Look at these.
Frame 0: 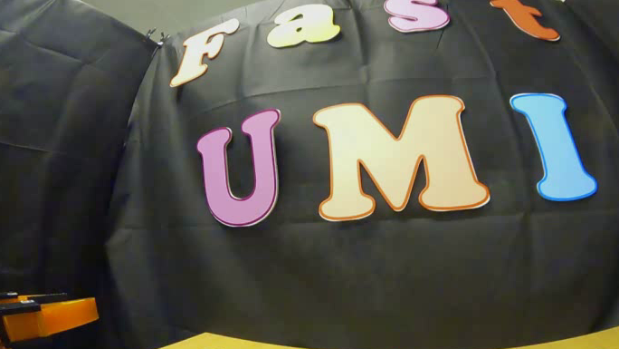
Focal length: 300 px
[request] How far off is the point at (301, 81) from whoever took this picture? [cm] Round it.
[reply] 75cm
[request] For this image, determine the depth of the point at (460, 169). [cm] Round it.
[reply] 55cm
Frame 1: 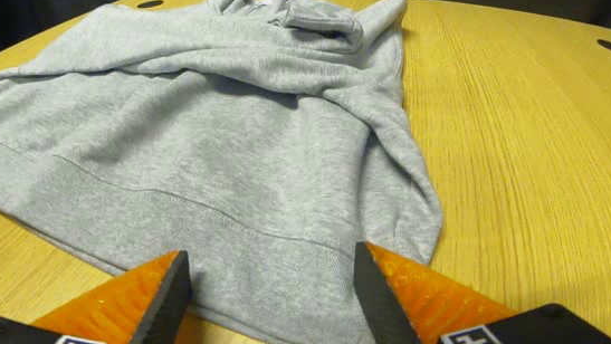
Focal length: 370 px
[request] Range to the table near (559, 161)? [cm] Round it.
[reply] 22cm
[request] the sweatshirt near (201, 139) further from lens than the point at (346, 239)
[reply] yep
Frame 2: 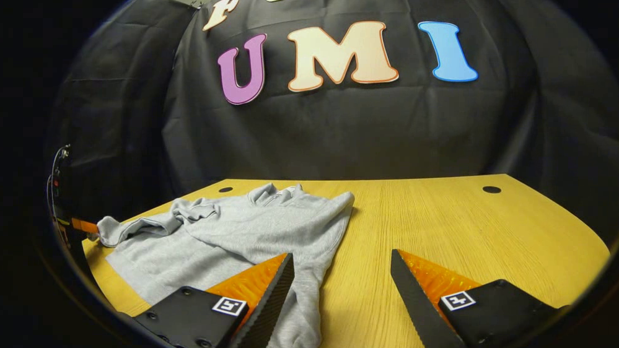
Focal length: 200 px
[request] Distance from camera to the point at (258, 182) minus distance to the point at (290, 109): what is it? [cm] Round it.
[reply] 10cm
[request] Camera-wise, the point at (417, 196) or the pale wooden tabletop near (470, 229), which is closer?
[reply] the pale wooden tabletop near (470, 229)
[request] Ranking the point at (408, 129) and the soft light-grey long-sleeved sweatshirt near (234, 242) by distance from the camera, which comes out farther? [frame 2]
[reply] the point at (408, 129)
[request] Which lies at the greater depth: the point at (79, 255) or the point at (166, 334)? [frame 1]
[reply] the point at (79, 255)
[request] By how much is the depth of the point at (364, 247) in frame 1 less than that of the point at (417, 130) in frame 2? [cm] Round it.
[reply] 38cm
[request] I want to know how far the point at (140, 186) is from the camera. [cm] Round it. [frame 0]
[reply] 88cm
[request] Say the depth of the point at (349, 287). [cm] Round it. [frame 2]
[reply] 21cm
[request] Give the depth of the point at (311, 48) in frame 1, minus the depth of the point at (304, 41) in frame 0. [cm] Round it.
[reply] -47cm
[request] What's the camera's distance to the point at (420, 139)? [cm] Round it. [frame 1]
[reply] 25cm
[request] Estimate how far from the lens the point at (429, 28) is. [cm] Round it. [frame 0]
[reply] 68cm
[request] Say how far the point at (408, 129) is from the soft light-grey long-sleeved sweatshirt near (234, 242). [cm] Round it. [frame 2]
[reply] 57cm
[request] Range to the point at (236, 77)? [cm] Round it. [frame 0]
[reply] 85cm
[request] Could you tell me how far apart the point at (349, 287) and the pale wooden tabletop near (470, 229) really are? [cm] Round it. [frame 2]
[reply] 24cm
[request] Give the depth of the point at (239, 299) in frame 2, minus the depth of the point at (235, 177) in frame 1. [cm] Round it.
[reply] -14cm
